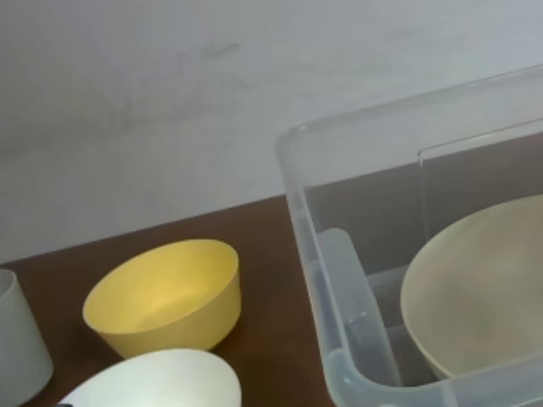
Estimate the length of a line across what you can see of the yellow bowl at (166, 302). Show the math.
Physical span ≈ 11.4 cm
Edge pixels: (84, 306), (239, 290)
Apparent span = sqrt((239 - 84)^2 + (306 - 290)^2) = 156 px
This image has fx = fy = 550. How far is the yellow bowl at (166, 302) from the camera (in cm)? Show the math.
Depth = focal length * physical span / apparent span = 550 * 11.4 / 156 = 40.2 cm
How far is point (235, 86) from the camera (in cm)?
57.6
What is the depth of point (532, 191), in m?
0.426
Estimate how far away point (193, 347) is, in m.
0.381
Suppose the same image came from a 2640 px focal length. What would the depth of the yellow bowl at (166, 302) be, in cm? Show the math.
Depth = focal length * physical span / apparent span = 2640 * 11.4 / 156 = 192.9 cm
